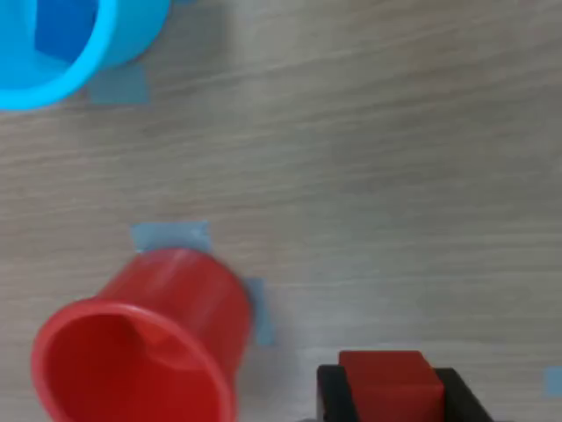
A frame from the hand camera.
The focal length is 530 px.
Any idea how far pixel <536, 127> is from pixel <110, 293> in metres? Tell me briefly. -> Looks like 0.203 m.
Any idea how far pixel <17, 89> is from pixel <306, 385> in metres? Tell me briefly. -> Looks like 0.216 m.
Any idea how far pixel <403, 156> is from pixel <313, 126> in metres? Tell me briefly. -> Looks like 0.045 m.
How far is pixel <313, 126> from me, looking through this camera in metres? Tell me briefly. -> The depth is 0.255 m.
